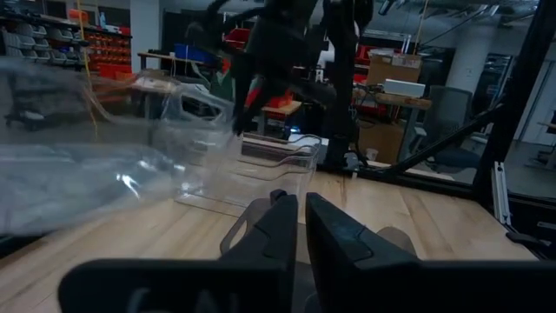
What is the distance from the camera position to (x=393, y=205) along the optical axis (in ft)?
1.993

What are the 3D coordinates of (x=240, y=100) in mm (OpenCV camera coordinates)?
(-47, -69, 329)

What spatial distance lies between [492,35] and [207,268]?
512.0 centimetres

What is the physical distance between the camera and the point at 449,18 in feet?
12.876

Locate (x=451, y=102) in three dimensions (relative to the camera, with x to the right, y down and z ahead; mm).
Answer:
(1590, -532, 2594)

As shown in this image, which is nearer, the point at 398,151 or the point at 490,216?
the point at 490,216

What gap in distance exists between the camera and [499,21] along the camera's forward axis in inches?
149.36

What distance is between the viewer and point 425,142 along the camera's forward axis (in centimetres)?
248.6

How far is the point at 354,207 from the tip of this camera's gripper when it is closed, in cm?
48.7

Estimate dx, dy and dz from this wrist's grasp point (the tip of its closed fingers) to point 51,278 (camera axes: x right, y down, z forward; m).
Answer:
(-0.248, 0.105, 0.180)

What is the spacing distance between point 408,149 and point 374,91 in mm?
596

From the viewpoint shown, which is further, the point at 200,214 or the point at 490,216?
the point at 490,216

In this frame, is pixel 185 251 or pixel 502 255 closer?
pixel 185 251

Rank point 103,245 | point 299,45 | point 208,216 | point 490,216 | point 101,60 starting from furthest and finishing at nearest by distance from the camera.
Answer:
1. point 101,60
2. point 490,216
3. point 208,216
4. point 103,245
5. point 299,45

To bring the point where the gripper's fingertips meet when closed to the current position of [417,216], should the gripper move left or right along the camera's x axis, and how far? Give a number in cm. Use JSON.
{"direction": "right", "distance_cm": 26.8}

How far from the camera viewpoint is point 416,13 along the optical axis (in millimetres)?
3832

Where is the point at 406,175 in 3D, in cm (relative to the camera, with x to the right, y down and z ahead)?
(34.3, 4.3, 76.5)

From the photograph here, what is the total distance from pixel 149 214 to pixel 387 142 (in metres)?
2.159

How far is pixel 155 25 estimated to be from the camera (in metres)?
4.221

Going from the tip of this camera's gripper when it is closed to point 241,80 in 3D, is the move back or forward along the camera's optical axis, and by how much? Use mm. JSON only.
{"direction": "forward", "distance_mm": 204}

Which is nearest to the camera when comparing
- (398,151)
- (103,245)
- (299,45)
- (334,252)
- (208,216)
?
(334,252)

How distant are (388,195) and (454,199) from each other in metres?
0.179

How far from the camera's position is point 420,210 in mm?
598

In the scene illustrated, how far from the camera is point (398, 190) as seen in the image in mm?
691

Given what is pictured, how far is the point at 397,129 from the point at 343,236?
2407mm

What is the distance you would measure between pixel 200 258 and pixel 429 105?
2.092 metres

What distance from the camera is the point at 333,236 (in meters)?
0.073
